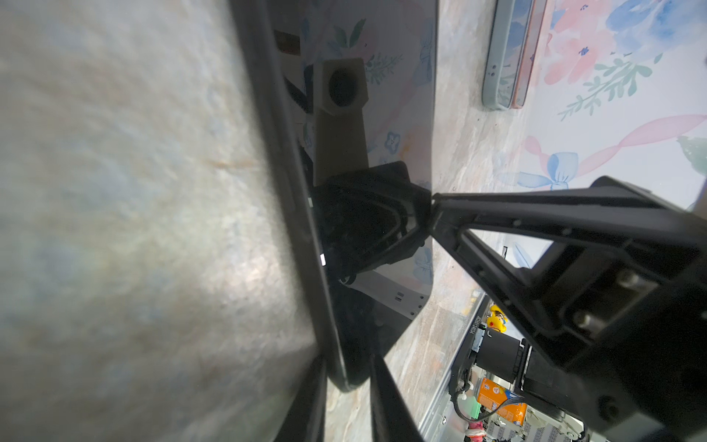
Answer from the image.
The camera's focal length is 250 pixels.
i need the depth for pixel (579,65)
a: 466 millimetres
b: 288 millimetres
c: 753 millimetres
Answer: a
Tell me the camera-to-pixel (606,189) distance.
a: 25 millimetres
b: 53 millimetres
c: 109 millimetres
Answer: c
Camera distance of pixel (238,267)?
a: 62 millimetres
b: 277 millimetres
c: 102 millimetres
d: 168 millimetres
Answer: a
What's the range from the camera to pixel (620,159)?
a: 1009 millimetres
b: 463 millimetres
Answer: b
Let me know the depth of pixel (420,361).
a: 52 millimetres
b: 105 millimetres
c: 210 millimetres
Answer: c
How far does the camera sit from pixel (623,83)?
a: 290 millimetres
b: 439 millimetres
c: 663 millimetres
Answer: b
